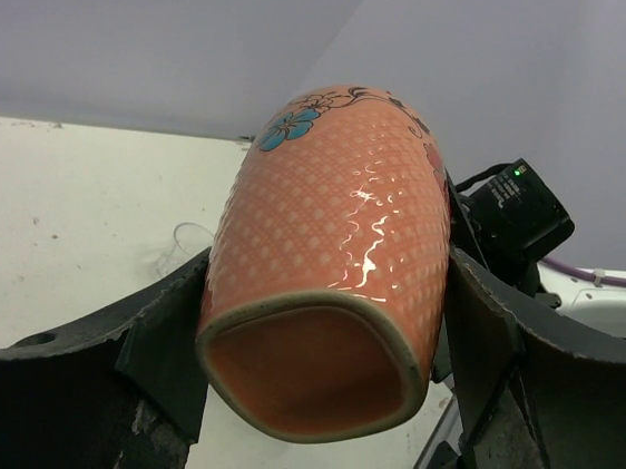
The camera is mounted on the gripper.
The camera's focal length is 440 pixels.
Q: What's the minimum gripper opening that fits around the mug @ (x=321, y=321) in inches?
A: Around 2.4 in
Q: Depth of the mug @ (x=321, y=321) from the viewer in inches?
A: Around 3.6 in
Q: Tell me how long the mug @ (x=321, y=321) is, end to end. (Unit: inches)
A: Around 4.2 in
